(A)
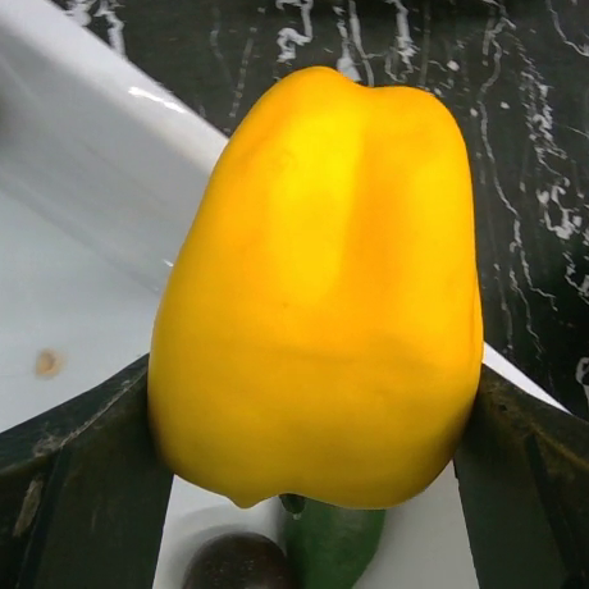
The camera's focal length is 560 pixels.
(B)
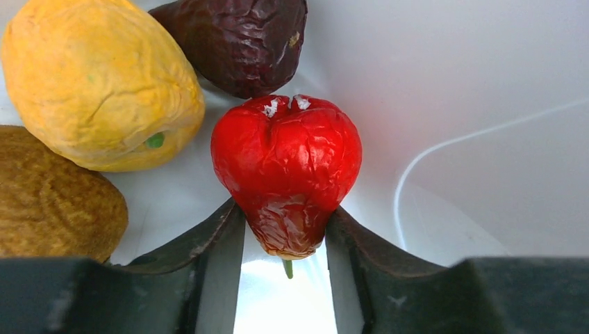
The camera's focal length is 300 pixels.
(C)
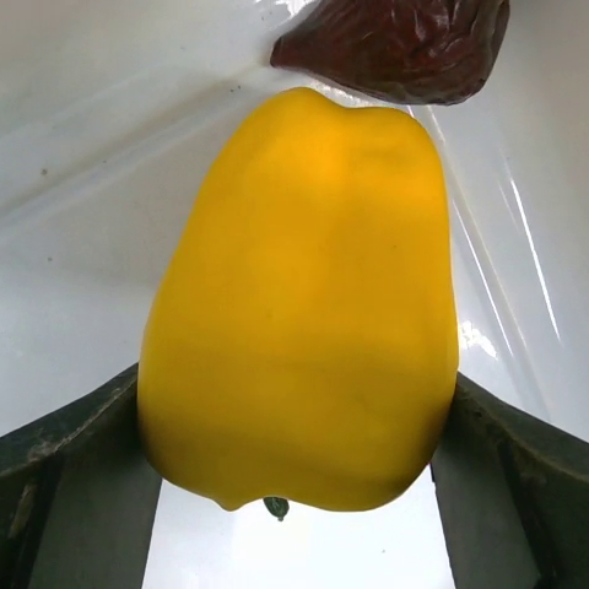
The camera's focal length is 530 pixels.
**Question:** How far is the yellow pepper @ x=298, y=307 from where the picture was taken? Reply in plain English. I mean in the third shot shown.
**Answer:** I'd say 9.9cm.

